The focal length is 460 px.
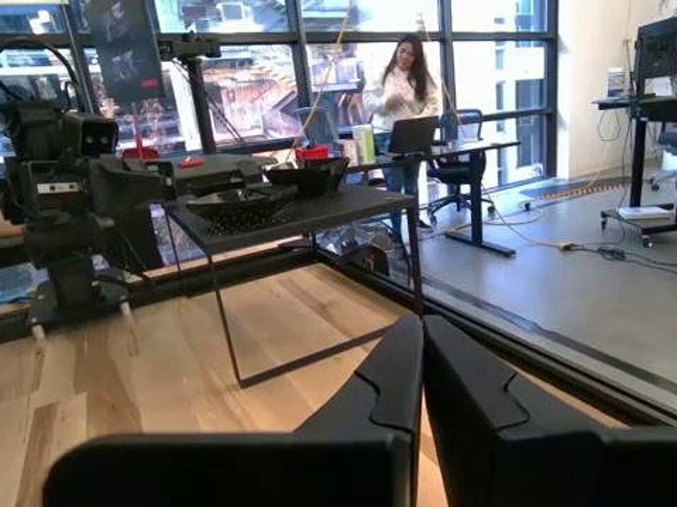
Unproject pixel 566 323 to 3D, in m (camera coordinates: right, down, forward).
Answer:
(1.159, 0.356, 2.227)

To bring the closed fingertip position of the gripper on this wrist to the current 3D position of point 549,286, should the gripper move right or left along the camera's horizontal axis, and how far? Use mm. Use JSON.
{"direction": "right", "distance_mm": 1257}

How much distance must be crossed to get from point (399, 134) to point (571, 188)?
2509 mm

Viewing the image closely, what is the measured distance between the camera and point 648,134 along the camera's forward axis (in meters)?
3.64

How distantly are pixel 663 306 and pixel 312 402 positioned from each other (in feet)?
8.19

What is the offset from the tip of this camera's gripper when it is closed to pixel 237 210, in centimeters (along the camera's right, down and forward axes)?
(-12.0, -6.2, 36.2)

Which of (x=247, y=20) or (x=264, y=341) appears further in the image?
(x=247, y=20)

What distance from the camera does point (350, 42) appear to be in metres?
3.71

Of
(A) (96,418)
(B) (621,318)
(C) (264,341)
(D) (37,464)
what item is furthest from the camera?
(B) (621,318)

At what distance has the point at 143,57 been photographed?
4.200 ft

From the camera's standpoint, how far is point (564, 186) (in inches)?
175.19

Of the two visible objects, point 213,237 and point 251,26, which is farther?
point 251,26

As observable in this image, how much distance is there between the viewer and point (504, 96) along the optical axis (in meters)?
4.29

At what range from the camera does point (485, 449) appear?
59 mm

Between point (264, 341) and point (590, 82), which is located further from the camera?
point (590, 82)

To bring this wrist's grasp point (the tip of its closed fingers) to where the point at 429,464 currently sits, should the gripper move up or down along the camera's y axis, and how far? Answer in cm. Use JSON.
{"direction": "down", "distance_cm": 13.7}

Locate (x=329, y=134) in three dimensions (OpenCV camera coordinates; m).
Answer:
(-0.064, -0.959, 3.720)

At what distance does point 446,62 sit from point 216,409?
4.19 meters

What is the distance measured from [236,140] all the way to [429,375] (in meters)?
3.65

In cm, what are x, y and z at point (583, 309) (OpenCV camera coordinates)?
(131.5, 30.0, 234.2)

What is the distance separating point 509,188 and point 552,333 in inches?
107.37

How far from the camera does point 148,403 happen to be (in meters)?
0.46

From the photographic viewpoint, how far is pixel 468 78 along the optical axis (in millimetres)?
4135

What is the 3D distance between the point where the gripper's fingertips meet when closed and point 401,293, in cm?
50.5

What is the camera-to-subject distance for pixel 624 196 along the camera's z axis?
4009mm

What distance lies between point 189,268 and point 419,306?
452 mm

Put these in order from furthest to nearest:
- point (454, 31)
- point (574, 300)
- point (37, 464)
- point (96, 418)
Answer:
point (454, 31), point (574, 300), point (96, 418), point (37, 464)
